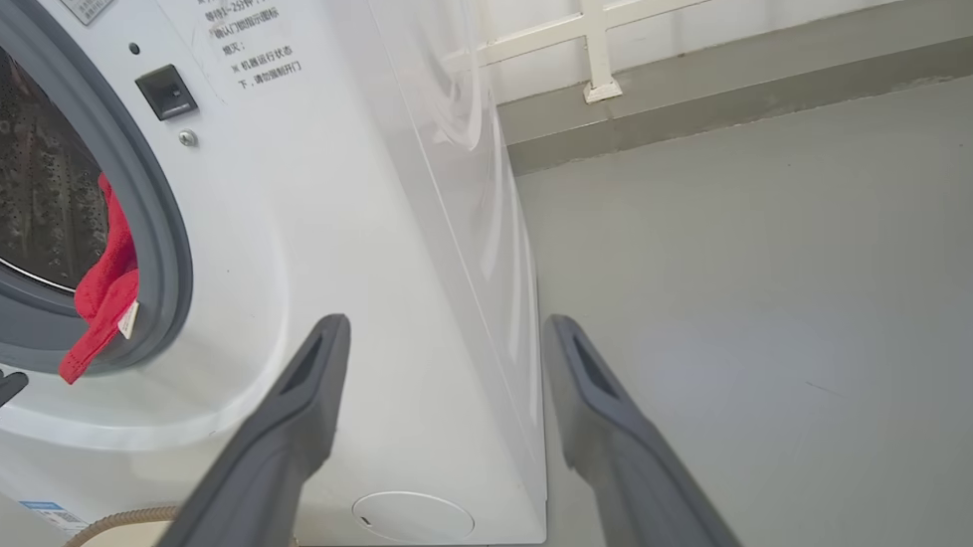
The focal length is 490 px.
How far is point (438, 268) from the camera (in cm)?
23.2
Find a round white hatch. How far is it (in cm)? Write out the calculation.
Pixel: (412, 517)
Opposite edges: (353, 517), (472, 517)
Apparent size = 472 - 353 = 119 px
Actual size: about 9.8 cm
Distance from the camera = focal length * actual size / apparent size = 490 * 9.8 / 119 = 40.4 cm
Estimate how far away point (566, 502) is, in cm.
42.5
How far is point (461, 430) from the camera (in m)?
0.30
